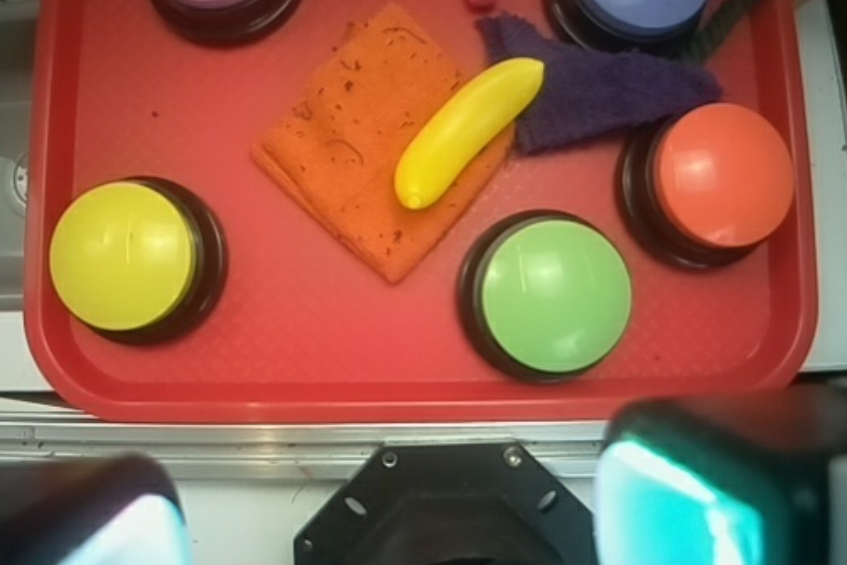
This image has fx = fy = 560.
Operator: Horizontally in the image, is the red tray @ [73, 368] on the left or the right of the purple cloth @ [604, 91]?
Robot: left
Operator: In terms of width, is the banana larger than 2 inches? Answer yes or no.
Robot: No
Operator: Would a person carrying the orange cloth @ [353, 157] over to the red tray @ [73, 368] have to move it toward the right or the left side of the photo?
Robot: left
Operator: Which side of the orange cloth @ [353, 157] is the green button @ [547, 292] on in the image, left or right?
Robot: right
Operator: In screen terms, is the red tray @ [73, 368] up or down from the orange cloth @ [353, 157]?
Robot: down
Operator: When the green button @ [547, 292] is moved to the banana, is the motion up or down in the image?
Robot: up
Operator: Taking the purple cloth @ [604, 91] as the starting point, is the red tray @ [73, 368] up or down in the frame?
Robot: down
